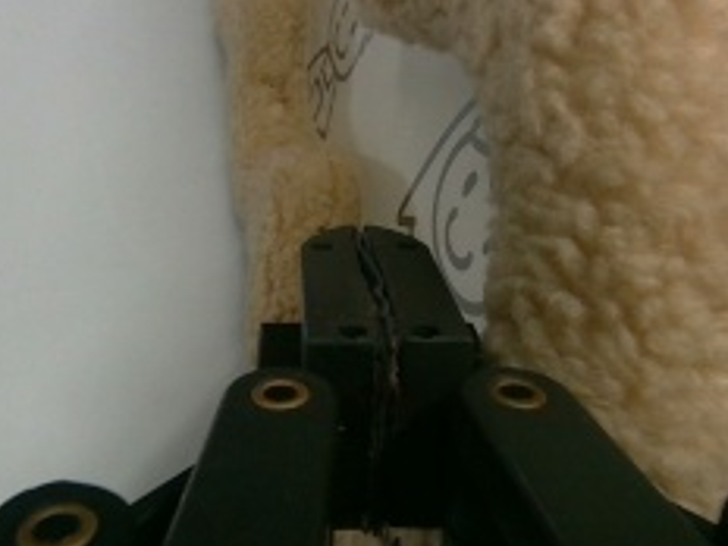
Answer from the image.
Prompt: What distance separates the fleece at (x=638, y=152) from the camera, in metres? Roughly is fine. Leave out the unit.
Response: 0.09

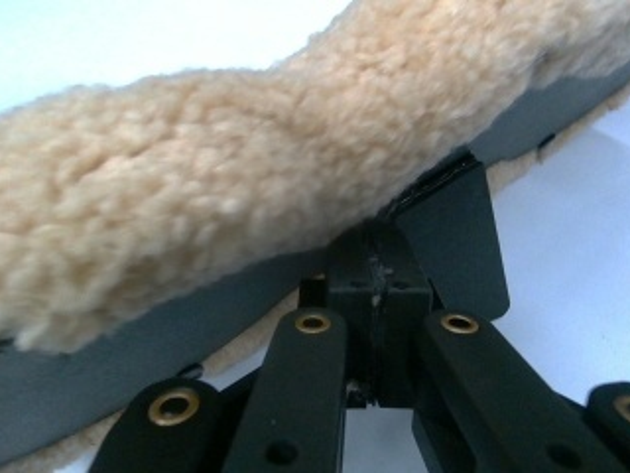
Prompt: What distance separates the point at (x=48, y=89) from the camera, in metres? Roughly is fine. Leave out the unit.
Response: 0.26

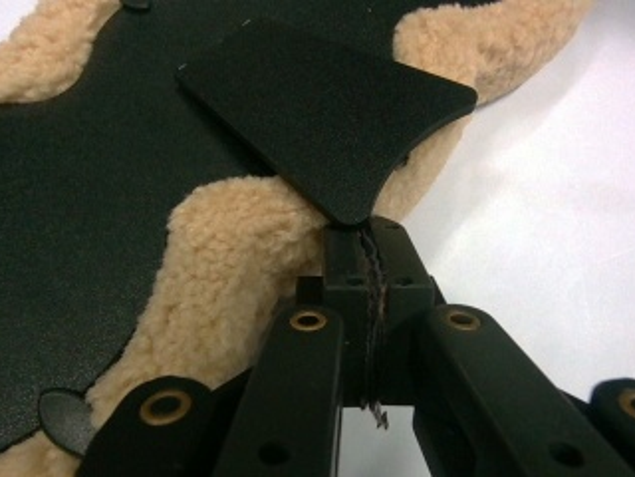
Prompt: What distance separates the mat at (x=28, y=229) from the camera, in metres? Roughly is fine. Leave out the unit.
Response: 0.10

